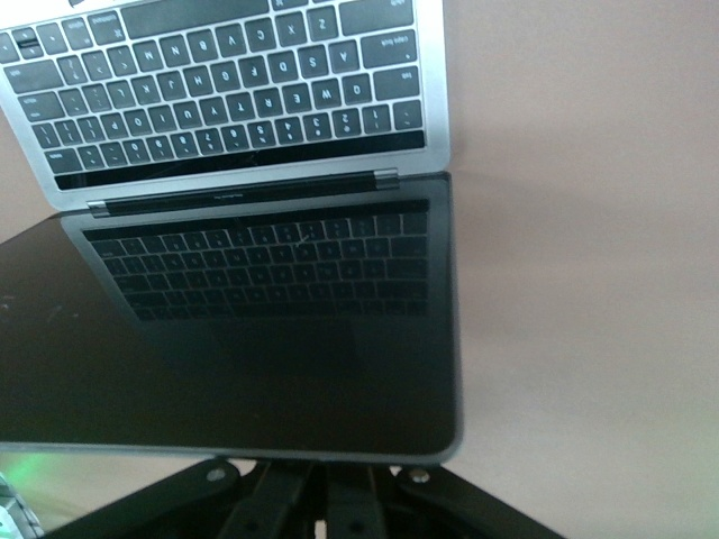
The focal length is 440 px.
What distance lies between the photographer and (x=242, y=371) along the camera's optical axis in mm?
148

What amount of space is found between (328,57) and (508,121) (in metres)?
0.113

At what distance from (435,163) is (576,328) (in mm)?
163

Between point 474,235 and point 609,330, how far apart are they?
125 millimetres

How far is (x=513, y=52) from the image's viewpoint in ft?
0.794

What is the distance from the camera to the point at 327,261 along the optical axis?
20.4 centimetres

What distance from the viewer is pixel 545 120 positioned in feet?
0.839

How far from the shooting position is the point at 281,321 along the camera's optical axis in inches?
6.63

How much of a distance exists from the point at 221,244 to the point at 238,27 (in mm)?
129

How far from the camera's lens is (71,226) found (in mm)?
296

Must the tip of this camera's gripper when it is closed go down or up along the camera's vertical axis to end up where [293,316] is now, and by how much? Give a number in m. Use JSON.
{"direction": "up", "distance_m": 0.042}

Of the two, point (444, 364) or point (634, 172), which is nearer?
point (444, 364)

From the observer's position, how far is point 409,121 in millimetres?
262

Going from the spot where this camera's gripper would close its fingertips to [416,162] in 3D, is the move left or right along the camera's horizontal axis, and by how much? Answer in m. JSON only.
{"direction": "right", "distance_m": 0.045}

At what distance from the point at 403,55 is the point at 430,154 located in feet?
0.192

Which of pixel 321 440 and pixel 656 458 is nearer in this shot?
pixel 321 440

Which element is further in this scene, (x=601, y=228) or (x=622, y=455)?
(x=622, y=455)

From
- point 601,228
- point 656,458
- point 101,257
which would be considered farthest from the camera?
point 656,458

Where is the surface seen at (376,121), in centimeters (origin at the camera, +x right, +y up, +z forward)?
(0.9, 9.1, 26.4)

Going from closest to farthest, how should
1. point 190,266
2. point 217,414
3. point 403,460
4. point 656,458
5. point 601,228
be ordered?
point 403,460 → point 217,414 → point 190,266 → point 601,228 → point 656,458

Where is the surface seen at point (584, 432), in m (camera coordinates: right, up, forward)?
(0.187, -0.136, 0.362)

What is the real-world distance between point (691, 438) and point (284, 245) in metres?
0.362

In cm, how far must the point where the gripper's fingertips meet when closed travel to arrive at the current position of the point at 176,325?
7.6

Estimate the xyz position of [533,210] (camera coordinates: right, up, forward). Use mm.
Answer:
(111, 39, 282)

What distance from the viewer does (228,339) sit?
0.536 ft

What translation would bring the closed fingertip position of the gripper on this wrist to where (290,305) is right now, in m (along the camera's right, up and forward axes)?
(-0.018, 0.046, 0.013)

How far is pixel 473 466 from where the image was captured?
0.400 metres
